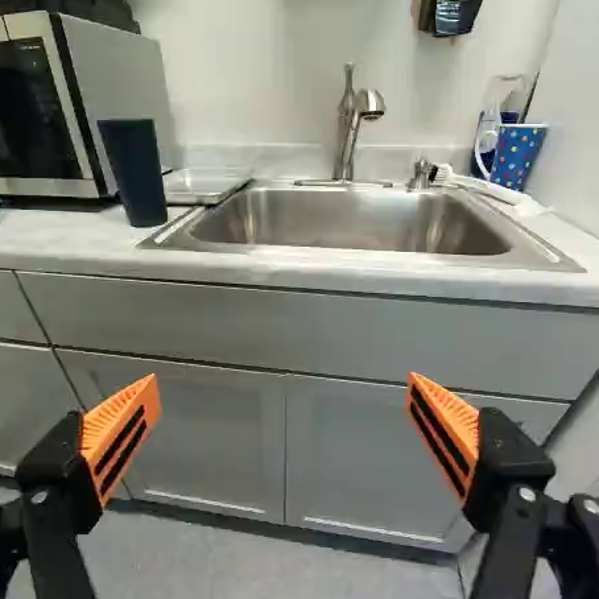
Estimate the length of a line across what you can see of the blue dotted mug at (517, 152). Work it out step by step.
Physical size ≈ 8.4 cm
Opposite edges: (498, 146), (535, 158)
Apparent size = √((535 − 498)² + (158 − 146)²) = 39 px
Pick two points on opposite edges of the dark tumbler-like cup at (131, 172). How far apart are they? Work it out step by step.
Physical size ≈ 7.5 cm
Opposite edges: (114, 175), (160, 168)
Apparent size = √((160 − 114)² + (175 − 168)²) = 47 px
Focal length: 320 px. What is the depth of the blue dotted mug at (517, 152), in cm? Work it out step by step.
Distance from the camera = focal length × physical size ÷ apparent size = 320 × 8.4 ÷ 39 = 68.9 cm
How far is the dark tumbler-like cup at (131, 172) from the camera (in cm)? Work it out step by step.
Distance from the camera = focal length × physical size ÷ apparent size = 320 × 7.5 ÷ 47 = 51.1 cm
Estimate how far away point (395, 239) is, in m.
0.842
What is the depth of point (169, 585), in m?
0.845
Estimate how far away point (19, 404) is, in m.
0.732
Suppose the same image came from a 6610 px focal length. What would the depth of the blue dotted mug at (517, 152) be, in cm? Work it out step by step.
Distance from the camera = focal length × physical size ÷ apparent size = 6610 × 8.4 ÷ 39 = 1423.7 cm
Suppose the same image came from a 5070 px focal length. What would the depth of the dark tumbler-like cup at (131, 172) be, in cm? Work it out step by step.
Distance from the camera = focal length × physical size ÷ apparent size = 5070 × 7.5 ÷ 47 = 809.0 cm
